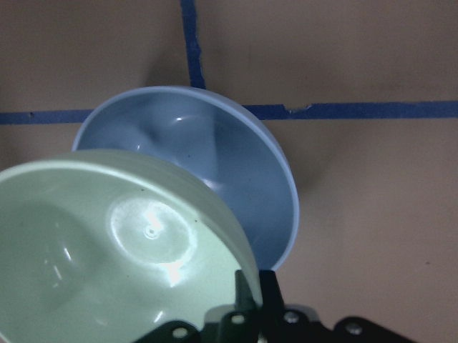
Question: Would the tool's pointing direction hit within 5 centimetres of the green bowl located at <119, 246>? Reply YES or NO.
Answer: NO.

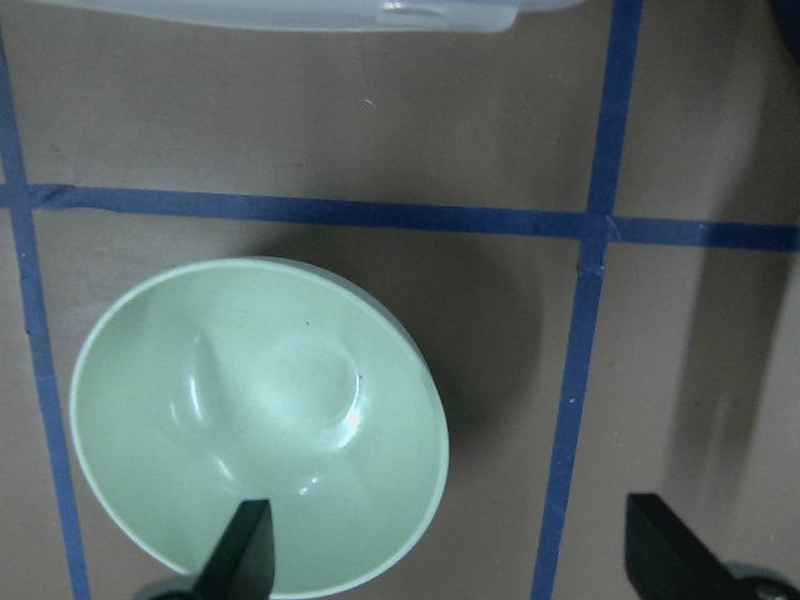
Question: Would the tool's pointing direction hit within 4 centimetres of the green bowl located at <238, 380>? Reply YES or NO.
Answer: NO.

